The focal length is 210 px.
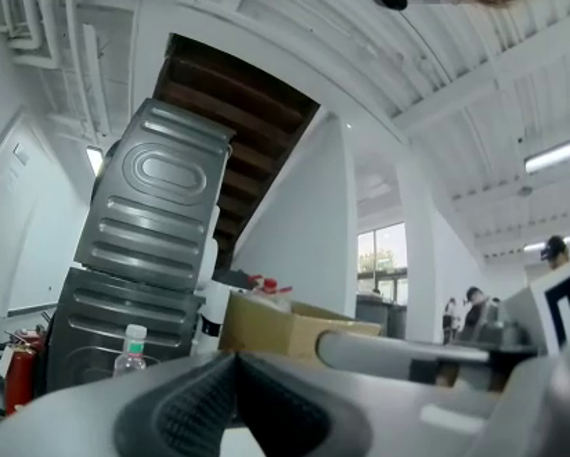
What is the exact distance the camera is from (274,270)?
1787 mm

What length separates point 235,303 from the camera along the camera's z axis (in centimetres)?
95.2

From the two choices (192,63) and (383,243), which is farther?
(383,243)

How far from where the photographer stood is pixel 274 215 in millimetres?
2087

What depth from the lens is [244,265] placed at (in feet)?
7.534

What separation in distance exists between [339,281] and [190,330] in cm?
87.4

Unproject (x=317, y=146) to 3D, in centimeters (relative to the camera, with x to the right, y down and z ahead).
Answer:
(29.8, -71.4, 182.2)

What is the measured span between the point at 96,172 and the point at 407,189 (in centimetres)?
382.1

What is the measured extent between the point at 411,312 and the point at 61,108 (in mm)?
3887

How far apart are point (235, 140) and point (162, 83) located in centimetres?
78.2

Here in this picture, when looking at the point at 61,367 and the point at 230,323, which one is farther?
the point at 230,323

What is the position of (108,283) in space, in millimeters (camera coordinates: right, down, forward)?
(-593, 183, 530)

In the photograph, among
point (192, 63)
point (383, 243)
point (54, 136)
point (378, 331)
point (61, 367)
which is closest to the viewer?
point (61, 367)

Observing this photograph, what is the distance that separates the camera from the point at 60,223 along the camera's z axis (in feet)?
6.443

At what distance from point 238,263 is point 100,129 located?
87.81 inches

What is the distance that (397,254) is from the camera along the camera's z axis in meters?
4.044

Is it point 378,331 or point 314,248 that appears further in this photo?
point 314,248

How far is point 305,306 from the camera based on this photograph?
3.834ft

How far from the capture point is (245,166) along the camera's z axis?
193.9 centimetres

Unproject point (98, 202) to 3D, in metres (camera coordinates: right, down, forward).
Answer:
(-0.666, -0.112, 0.569)

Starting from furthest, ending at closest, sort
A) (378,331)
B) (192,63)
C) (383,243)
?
(383,243), (192,63), (378,331)

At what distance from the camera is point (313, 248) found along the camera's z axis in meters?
1.491

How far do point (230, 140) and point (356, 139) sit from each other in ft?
4.378
